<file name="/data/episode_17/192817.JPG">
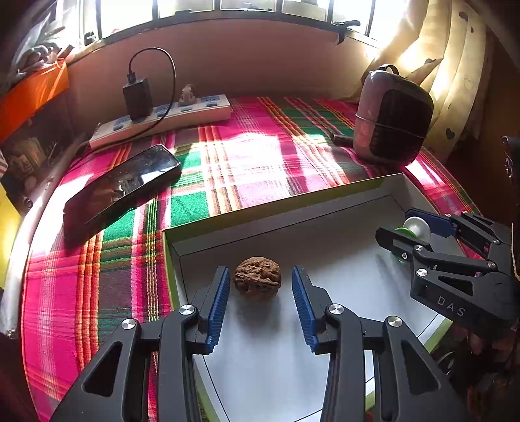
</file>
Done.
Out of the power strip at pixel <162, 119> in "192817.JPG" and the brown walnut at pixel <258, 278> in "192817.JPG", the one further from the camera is the power strip.
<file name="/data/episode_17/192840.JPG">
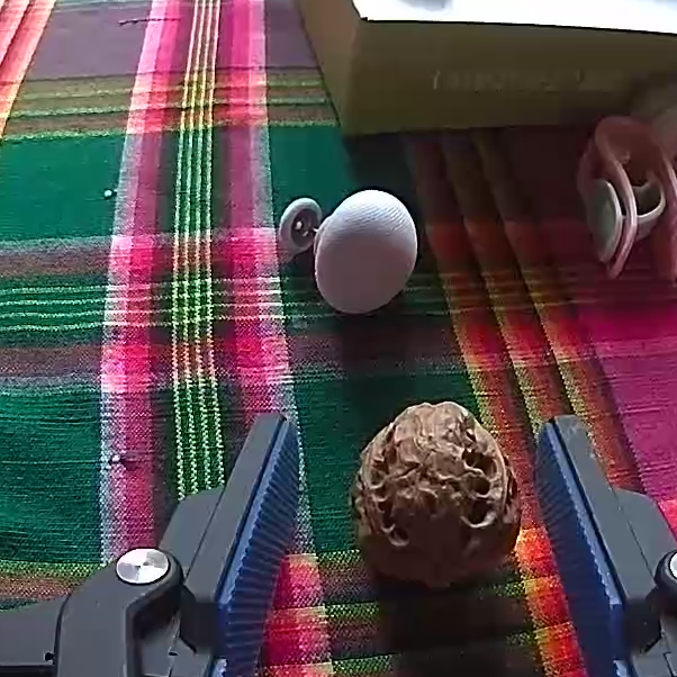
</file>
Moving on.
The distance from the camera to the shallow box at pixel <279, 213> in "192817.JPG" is 148 millimeters.
